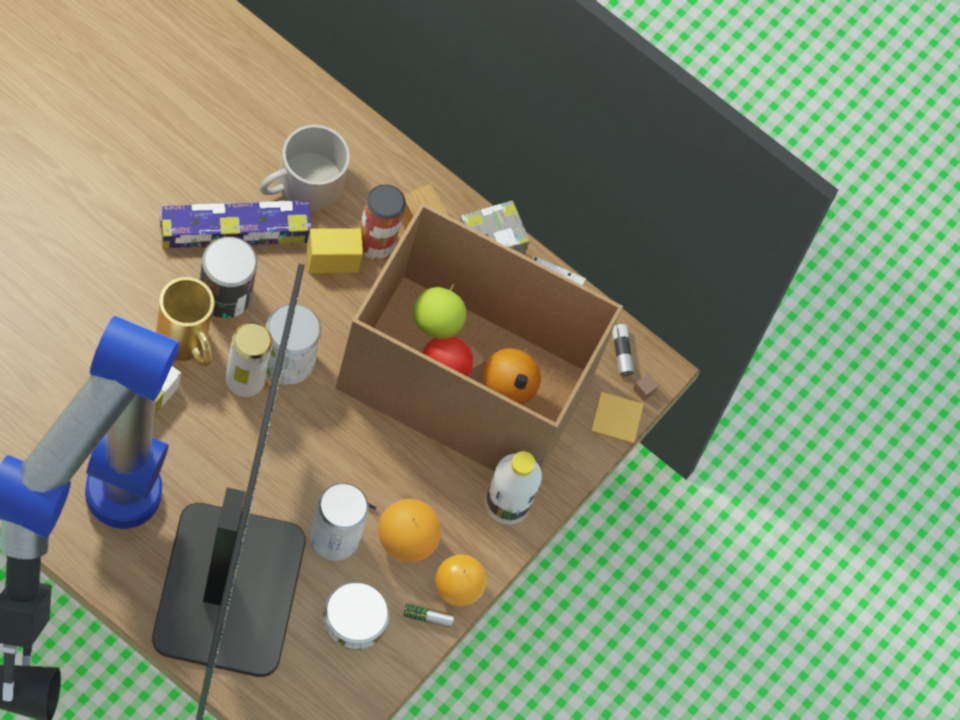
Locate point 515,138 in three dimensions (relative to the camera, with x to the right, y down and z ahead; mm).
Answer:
(52, -325, 5119)

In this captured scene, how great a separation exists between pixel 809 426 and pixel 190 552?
138.5cm

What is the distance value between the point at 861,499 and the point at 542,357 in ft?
3.21

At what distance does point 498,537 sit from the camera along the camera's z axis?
4675 mm

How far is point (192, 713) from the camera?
5.28 metres

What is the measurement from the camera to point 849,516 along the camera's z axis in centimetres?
557.0

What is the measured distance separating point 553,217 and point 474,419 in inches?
27.00

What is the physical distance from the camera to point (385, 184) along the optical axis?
472.1cm

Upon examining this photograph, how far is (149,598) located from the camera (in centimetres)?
457.1

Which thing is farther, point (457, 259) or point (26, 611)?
point (457, 259)

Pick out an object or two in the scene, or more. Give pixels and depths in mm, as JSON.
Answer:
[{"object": "monitor", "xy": [255, 576], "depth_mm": 4594}]

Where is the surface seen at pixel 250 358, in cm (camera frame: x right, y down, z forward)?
(-30.2, -0.2, 458.9)

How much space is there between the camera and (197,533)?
460.7cm

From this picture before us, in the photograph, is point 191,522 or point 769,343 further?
point 769,343

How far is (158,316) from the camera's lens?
4.66 meters

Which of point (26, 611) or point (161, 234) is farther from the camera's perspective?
point (161, 234)

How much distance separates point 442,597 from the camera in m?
4.60

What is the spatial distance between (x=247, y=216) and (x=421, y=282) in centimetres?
25.6
